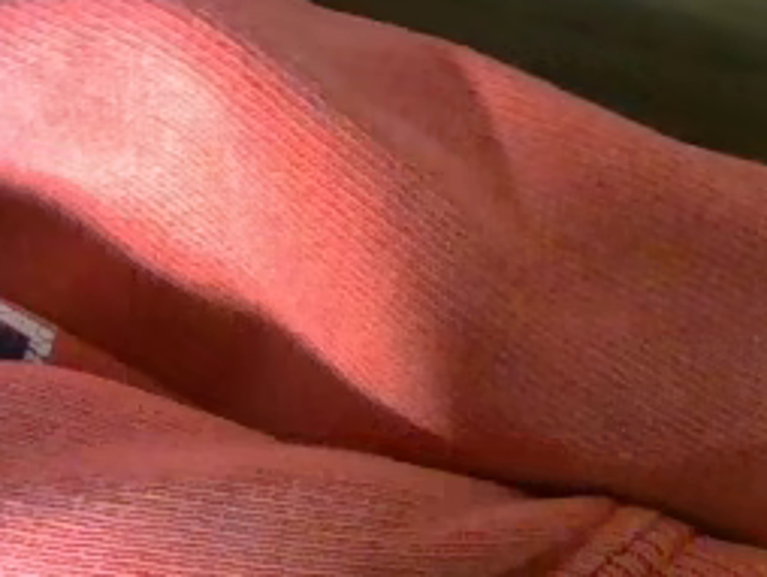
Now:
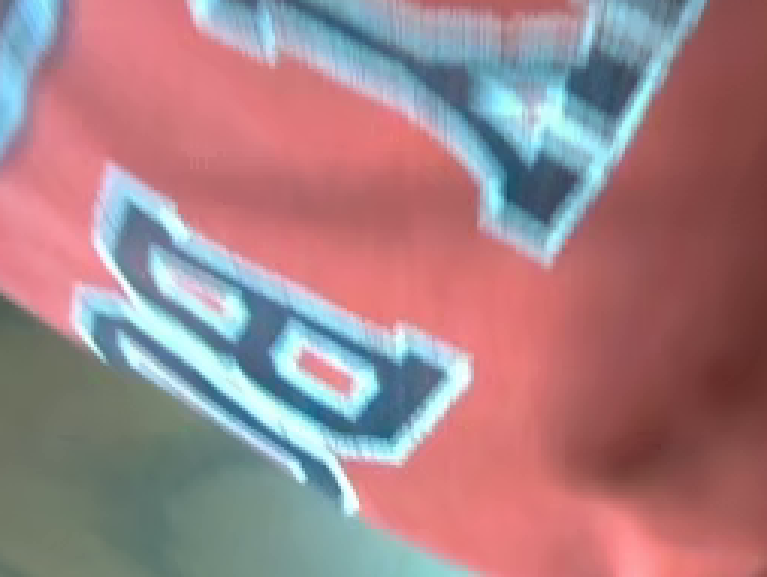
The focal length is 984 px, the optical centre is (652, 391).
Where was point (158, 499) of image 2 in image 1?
out of view
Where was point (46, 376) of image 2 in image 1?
out of view
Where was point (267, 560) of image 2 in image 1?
out of view
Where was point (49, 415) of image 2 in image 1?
out of view
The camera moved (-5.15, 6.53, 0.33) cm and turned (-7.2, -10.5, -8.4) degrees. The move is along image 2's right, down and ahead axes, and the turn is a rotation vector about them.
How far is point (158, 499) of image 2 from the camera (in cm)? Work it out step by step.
Match in image 1: out of view, so can't triangulate
Depth by eye ≈ 18.5 cm
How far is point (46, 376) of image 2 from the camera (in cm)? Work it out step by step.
Match in image 1: out of view, so can't triangulate
Depth by eye ≈ 18.2 cm
